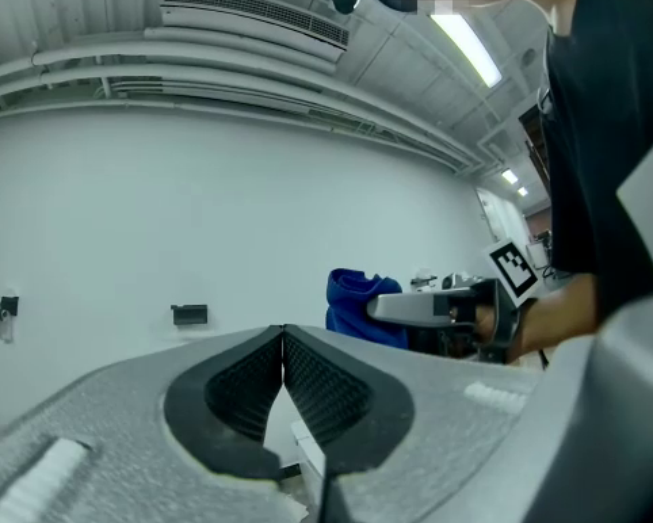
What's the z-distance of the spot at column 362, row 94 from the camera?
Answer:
Around 134.4 centimeters.
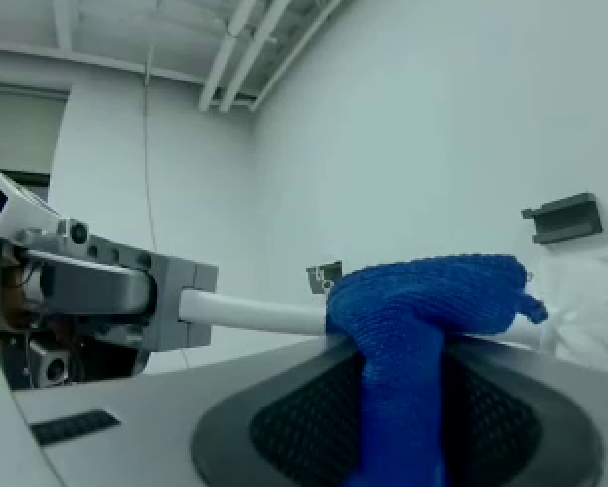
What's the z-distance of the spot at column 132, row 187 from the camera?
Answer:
Around 218.8 centimeters.
